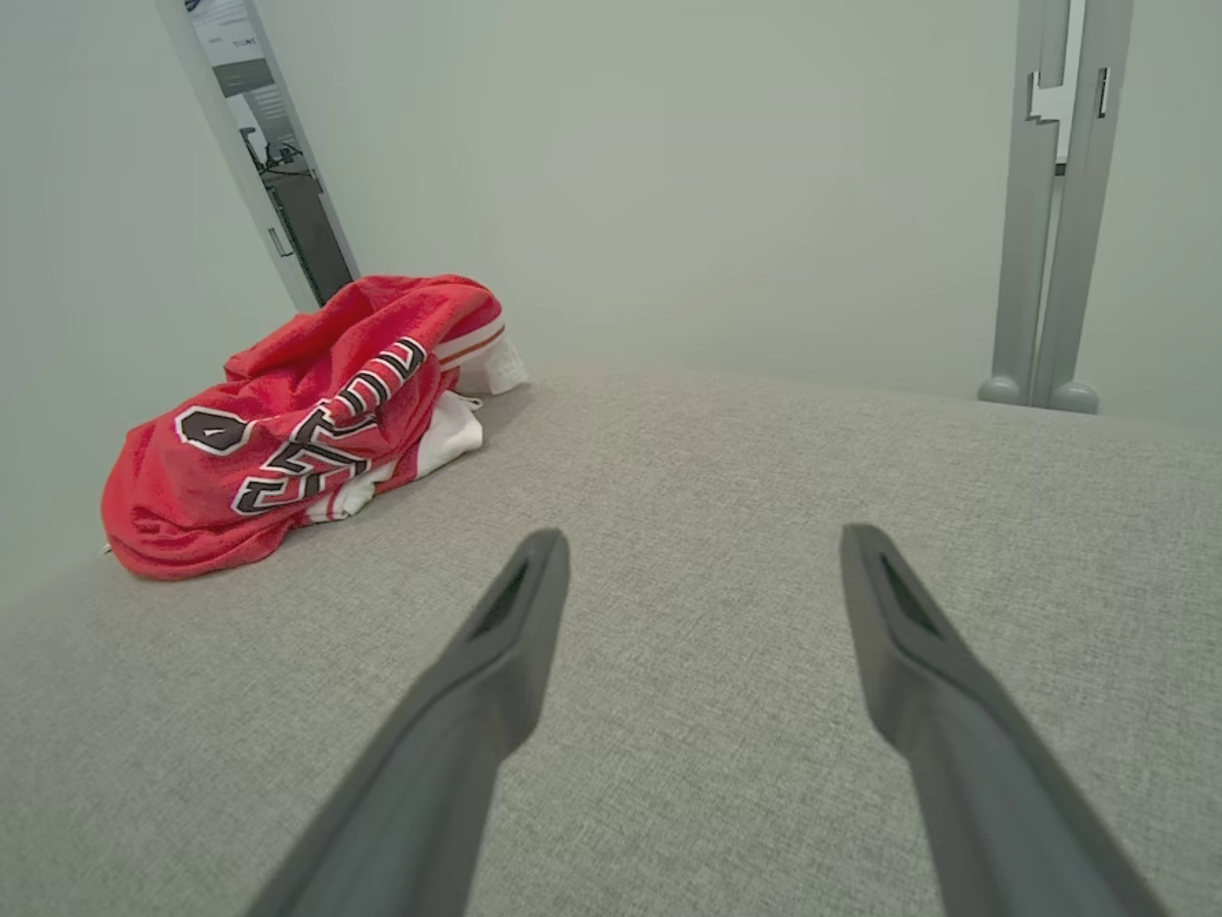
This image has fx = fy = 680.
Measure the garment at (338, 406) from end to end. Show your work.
Actual size ≈ 25.1 cm
Edges: (105, 530), (504, 318)
Size in the image = √((504 − 105)² + (530 − 318)²) = 452 px
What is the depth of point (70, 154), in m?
0.643
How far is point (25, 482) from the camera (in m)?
0.664
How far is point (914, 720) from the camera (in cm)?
7.9
